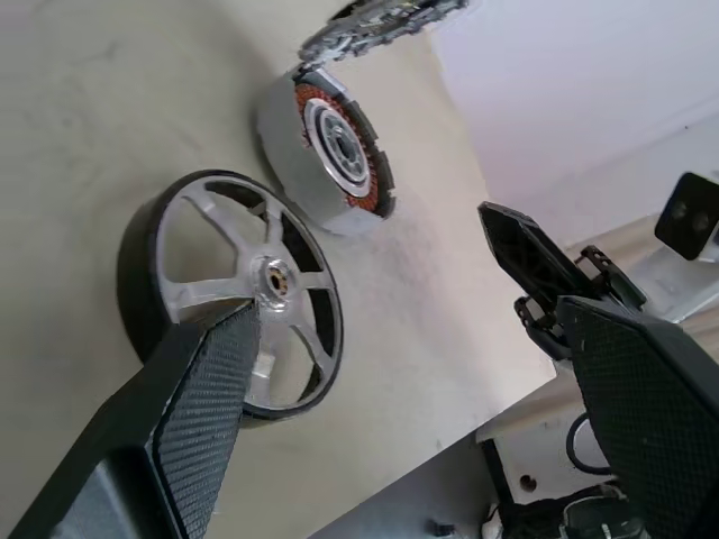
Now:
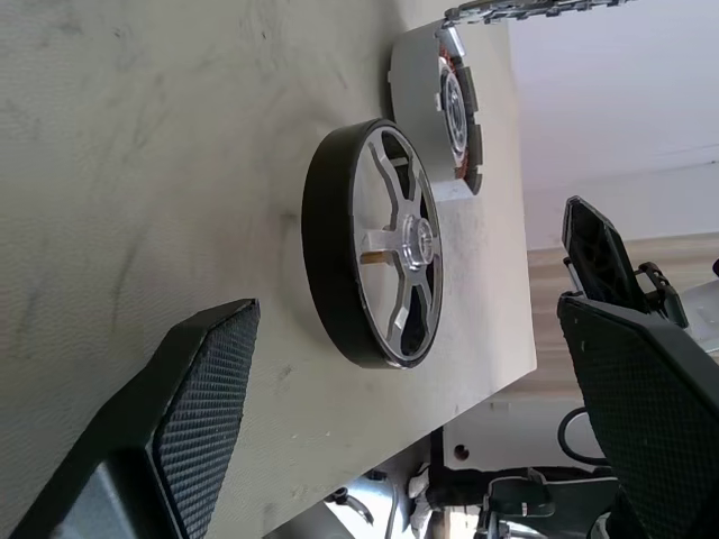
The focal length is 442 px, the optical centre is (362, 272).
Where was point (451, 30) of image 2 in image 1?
[319, 72]
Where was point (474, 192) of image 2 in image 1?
[385, 216]
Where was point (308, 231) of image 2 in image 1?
[122, 300]
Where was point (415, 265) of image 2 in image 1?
[279, 307]
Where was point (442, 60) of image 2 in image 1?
[317, 100]
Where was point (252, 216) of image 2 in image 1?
[73, 298]
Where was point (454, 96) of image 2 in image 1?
[338, 130]
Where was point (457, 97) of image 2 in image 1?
[343, 130]
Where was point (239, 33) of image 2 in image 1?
[30, 126]
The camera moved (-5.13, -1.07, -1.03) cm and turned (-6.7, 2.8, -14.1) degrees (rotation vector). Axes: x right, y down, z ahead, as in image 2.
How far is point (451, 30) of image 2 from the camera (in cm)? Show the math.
Match in image 1: (319, 72)
Lens distortion: small
With the camera's turn undone = (319, 72) rotated by (6.7, -2.8, 14.1) degrees = (354, -2)
Parallax in x = 354 - 451 = -97 px
Pixels from centre = 354 - 362 = -8 px
Depth = (focal length * move right - pixels from centre * move ahead) / parallax = (442 * (-5.13) - (-8) * (-1.03)) / (-97) = (-2267.46 - 8.24) / (-97) = -2275.7 / (-97) = 23.5 cm
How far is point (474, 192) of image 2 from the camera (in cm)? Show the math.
Match in image 1: (385, 216)
Lens distortion: small
With the camera's turn undone = (385, 216) rotated by (6.7, -2.8, 14.1) degrees = (383, 168)
Parallax in x = 383 - 474 = -91 px
Pixels from centre = 383 - 362 = 21 px
Depth = (focal length * move right - pixels from centre * move ahead) / parallax = (442 * (-5.13) - 21 * (-1.03)) / (-91) = (-2267.46 - (-21.63)) / (-91) = -2245.83 / (-91) = 24.7 cm
